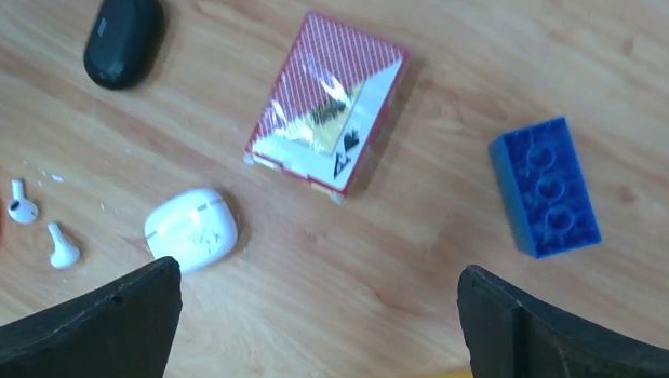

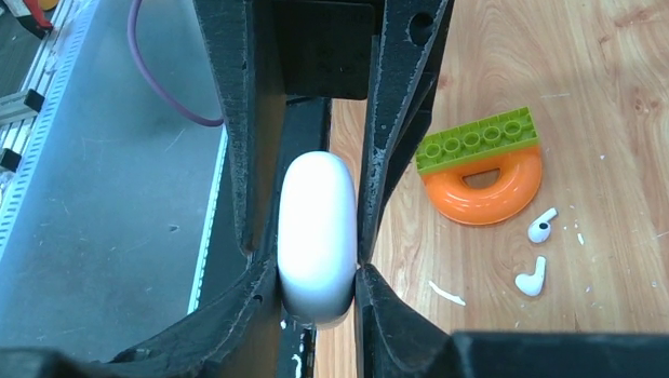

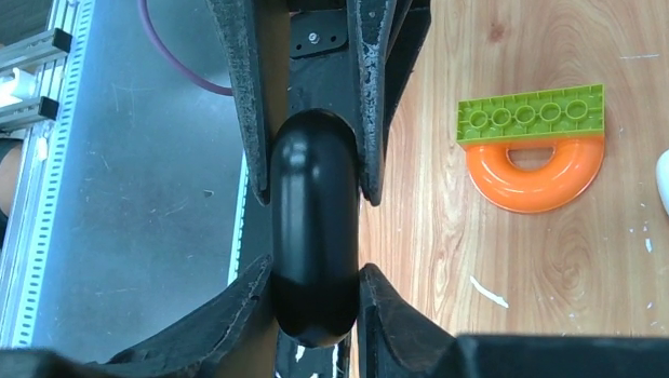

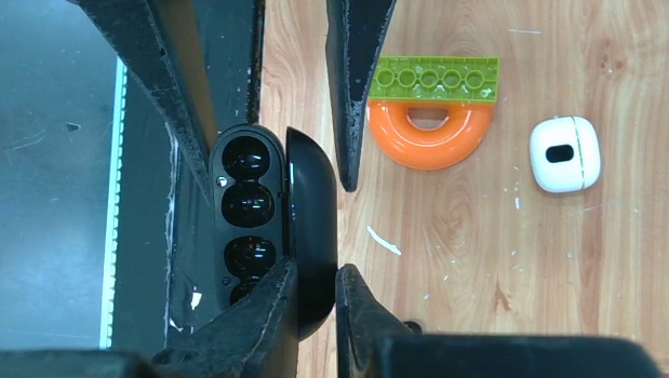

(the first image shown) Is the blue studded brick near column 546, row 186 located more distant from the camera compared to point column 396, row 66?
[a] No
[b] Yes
a
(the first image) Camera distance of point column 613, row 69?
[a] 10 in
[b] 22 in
a
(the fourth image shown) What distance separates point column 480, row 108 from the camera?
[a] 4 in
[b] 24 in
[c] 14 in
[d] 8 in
c
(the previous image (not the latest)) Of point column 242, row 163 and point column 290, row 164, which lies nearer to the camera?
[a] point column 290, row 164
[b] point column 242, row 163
a
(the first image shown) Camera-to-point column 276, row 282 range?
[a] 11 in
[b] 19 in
a
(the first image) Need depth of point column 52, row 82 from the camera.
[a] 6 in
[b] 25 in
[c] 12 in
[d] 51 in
c
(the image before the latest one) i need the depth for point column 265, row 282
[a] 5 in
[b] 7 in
a
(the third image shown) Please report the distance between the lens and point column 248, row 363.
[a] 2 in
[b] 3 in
b
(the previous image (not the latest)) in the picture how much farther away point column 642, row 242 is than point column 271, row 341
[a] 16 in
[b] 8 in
b
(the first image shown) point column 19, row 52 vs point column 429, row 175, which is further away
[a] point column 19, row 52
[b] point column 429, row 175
a
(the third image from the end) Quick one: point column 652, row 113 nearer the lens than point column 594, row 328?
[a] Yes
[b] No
b
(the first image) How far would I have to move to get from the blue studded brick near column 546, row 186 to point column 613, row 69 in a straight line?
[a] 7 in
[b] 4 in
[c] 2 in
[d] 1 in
b
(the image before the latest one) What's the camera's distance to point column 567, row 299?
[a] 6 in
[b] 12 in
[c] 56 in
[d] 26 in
b
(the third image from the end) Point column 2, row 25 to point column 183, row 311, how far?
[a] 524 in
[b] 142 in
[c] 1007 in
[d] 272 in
b
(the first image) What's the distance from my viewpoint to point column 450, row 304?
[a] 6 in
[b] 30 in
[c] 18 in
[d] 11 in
d
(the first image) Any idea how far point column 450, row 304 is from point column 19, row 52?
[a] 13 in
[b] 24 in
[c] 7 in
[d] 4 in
a
